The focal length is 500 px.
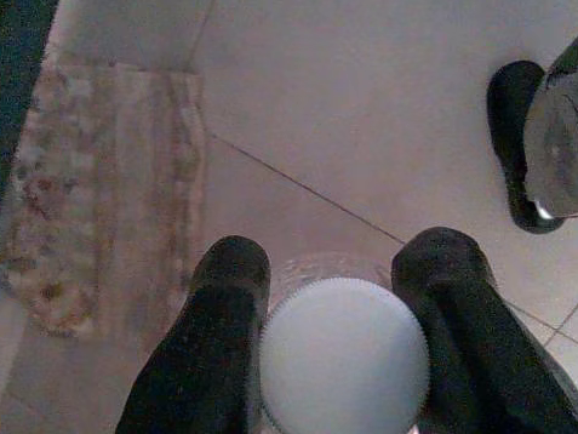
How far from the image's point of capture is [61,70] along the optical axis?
65.6cm

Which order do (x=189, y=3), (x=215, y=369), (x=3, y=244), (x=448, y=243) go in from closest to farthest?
(x=215, y=369)
(x=448, y=243)
(x=189, y=3)
(x=3, y=244)

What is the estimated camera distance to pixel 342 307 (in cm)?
7.5

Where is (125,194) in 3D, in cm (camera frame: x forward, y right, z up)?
(67.4, -22.1, 3.0)

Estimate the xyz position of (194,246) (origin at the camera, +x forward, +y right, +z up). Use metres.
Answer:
(0.673, -0.128, -0.041)

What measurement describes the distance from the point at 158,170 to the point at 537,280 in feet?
1.632

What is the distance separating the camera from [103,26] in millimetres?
654

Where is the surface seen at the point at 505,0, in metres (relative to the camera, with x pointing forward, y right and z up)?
(0.549, 0.239, 0.238)

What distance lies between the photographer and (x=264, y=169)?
646 millimetres

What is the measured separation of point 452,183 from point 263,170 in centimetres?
23.7

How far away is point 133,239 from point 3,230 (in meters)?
0.202

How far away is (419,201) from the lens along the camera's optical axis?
0.607m

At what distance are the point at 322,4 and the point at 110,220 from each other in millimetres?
394

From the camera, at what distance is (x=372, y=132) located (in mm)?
606

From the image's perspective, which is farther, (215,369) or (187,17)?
(187,17)

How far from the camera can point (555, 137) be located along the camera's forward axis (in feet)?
0.880

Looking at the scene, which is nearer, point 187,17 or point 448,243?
point 448,243

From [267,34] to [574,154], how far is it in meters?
0.446

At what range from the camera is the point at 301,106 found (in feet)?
2.035

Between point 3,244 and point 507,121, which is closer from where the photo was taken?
point 507,121

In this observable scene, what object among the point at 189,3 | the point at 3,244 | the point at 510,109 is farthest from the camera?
the point at 3,244

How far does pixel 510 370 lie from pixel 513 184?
0.559 m

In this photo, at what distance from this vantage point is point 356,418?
0.071 metres
